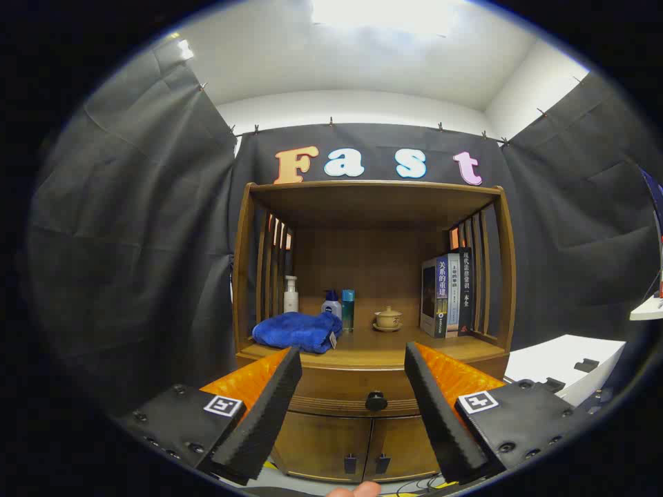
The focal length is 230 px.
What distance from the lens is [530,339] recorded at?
819mm

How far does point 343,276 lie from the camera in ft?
2.449

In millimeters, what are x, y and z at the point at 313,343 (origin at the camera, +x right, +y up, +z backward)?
(-37, -208, -399)

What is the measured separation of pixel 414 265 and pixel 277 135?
1.383 m

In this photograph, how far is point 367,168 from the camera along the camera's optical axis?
49.70 inches

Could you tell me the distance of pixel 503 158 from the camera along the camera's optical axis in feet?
3.910

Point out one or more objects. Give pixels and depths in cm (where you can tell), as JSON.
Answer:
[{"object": "folded blue towel", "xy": [296, 330], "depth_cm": 43.6}, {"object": "countertop", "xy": [382, 345], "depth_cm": 47.6}, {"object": "round dark knob", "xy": [377, 400], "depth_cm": 31.0}, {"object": "white pump bottle", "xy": [291, 295], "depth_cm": 64.5}, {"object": "white table", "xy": [562, 359]}]

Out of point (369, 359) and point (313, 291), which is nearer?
point (369, 359)

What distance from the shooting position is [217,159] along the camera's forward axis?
115.8 centimetres

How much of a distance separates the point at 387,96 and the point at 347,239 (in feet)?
6.276

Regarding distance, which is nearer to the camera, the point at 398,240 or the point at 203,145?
the point at 398,240

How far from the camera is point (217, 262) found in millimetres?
1108

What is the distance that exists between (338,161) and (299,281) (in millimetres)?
917

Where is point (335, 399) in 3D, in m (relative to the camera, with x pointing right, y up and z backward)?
(0.000, -0.328, -0.339)

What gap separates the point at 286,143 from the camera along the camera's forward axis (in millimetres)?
1370

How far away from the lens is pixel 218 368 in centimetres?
92.8

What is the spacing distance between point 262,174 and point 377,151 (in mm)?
737

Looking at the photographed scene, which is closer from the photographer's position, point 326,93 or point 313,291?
point 313,291
